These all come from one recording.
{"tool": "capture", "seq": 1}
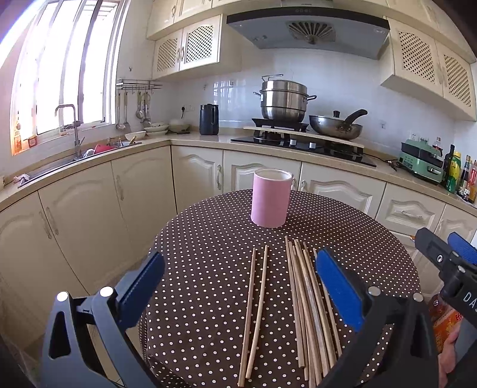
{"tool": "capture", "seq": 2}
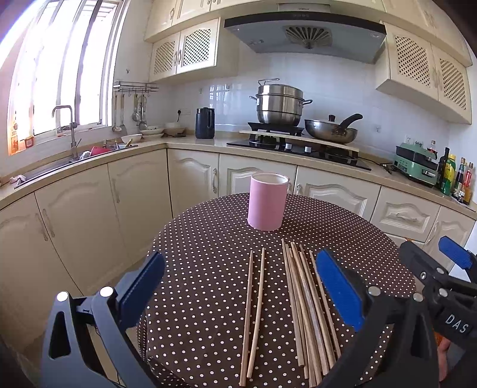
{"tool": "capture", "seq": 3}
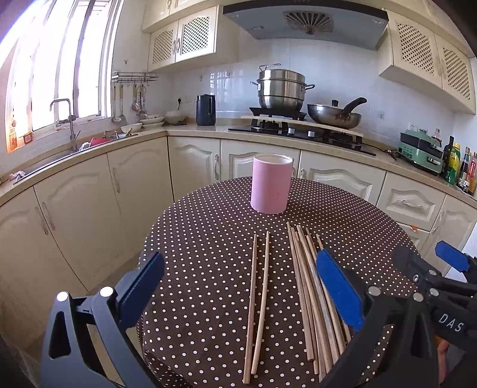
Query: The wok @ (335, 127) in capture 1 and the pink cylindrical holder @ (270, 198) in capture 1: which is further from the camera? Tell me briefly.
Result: The wok sits farther back.
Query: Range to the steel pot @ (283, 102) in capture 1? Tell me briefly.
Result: Its depth is about 87.2 centimeters.
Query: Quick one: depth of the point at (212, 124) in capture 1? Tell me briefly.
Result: The point at (212, 124) in capture 1 sits about 120.8 centimeters away.
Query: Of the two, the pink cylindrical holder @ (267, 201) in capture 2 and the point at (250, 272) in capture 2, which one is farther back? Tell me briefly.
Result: Probably the pink cylindrical holder @ (267, 201) in capture 2.
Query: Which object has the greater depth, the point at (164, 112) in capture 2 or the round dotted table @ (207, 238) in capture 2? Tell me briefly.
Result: I think the point at (164, 112) in capture 2.
